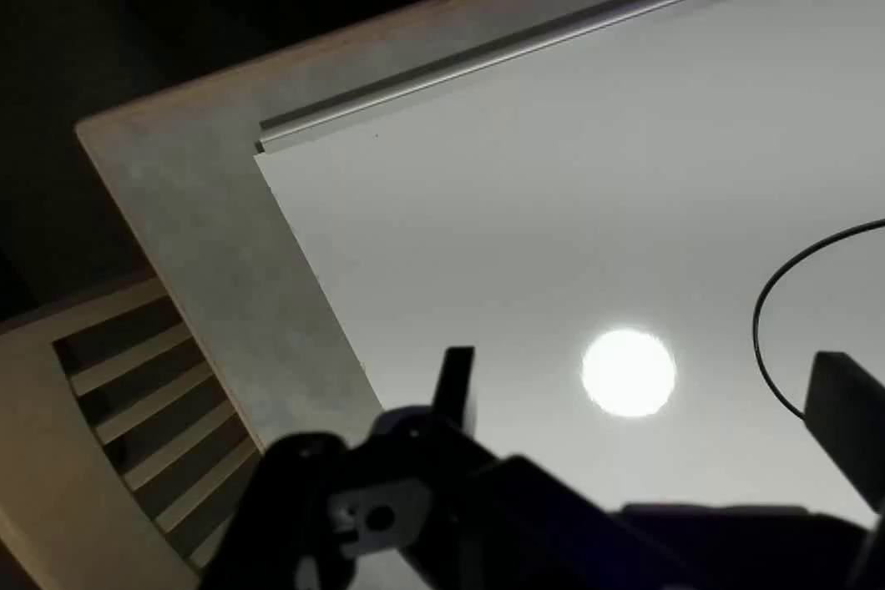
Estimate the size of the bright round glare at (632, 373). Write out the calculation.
Physical size ≈ 8.9 cm
Opposite edges: (582, 366), (675, 380)
Size in pixels = √((675 - 582)² + (380 - 366)²) = 94 px
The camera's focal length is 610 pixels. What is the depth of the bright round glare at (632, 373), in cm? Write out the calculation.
Distance = focal length × physical size / size in pixels = 610 × 8.9 / 94 = 57.8 cm
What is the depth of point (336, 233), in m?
0.553
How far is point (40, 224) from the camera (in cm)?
151.5
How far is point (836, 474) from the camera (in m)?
0.606
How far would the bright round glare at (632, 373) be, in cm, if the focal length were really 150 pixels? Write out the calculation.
Distance = focal length × physical size / size in pixels = 150 × 8.9 / 94 = 14.2 cm
